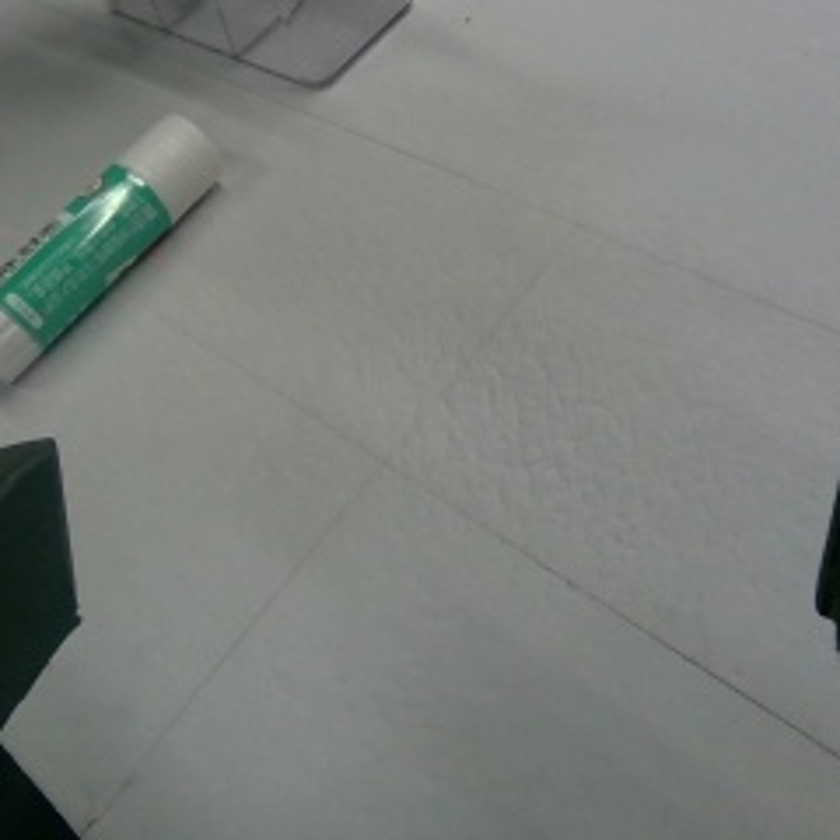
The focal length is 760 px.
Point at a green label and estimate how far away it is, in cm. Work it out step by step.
Location: (89, 246)
Opposite edges: (15, 317), (146, 185)
Span in pixels = √((146 − 15)² + (317 − 185)²) = 186 px
True span ≈ 5.5 cm
Depth = focal length × true span ÷ span in pixels = 760 × 5.5 ÷ 186 = 22.5 cm
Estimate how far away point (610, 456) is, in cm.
18.6
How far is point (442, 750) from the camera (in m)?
0.16
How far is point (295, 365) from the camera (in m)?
0.21
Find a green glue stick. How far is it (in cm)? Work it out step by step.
Location: (22, 309)
Opposite edges: (57, 215), (118, 278)
Span in pixels = √((118 − 57)² + (278 − 215)²) = 88 px
True span ≈ 2.5 cm
Depth = focal length × true span ÷ span in pixels = 760 × 2.5 ÷ 88 = 21.6 cm
